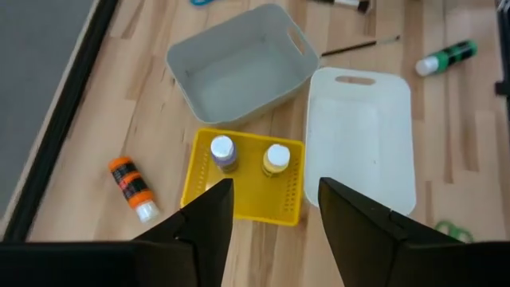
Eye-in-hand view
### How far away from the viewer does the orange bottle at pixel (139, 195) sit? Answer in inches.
about 14.2 inches

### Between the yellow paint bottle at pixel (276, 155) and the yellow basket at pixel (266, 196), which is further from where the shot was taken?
the yellow basket

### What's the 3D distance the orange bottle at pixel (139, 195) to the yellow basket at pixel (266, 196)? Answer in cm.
about 18.3 centimeters

